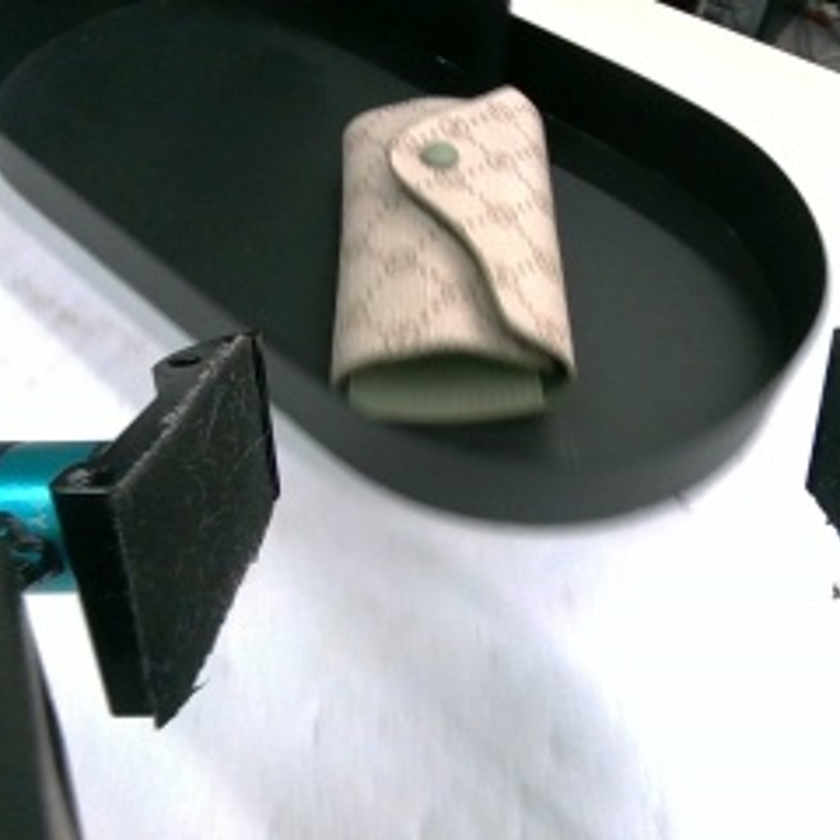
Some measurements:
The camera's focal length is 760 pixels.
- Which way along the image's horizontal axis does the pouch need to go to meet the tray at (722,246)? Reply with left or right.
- Right
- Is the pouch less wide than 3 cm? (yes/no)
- No
